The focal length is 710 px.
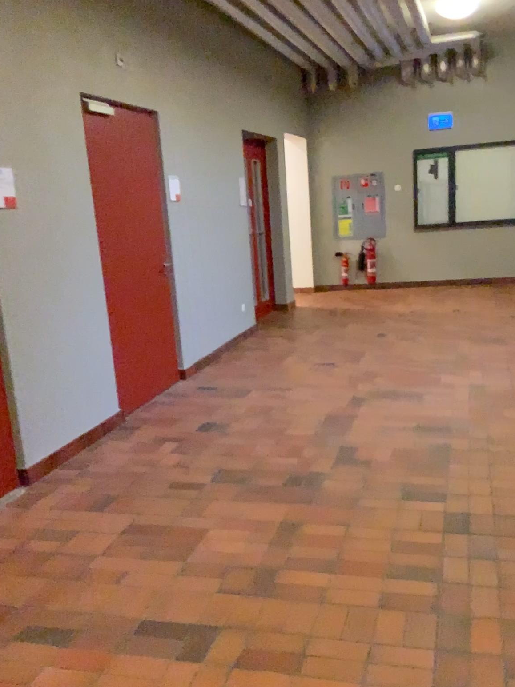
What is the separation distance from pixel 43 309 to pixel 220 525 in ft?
5.80

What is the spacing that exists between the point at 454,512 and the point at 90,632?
164cm

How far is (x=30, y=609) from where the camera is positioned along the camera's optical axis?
102 inches

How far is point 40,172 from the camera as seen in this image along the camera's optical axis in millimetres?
4137

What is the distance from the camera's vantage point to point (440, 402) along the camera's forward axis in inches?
187

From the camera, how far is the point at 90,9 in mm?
4712

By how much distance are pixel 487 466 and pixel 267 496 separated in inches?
45.4

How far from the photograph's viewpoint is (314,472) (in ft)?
12.2

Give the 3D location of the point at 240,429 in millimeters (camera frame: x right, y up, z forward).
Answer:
(-106, -549, 4512)

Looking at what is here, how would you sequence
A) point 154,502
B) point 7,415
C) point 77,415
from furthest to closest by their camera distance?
point 77,415 → point 7,415 → point 154,502

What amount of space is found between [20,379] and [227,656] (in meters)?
2.19

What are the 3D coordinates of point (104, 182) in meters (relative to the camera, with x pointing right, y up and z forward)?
(-1.06, 1.11, 4.90)

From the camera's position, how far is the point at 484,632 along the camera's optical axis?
2.26m

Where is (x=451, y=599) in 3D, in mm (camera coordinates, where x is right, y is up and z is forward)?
(679, -899, 2464)

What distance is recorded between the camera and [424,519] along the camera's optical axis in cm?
310

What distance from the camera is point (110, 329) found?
16.3ft

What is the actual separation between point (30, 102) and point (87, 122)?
643 mm

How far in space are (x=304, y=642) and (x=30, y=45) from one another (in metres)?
3.50

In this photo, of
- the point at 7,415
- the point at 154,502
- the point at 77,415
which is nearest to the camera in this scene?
the point at 154,502

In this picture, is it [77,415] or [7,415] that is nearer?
[7,415]

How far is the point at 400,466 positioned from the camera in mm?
3732
